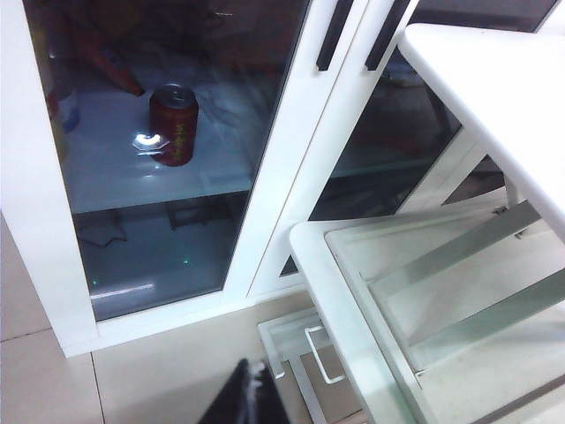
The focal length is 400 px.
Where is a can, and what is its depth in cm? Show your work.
Pixel: (174, 124)
Edges: (150, 124), (196, 124)
Size in pixels = 196 - 150 = 46 px
Physical size: about 6.4 cm
Distance = focal length * physical size / size in pixels = 400 * 6.4 / 46 = 55.7 cm
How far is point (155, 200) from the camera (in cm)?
58.7
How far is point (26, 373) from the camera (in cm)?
83.4
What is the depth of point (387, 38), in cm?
47.0
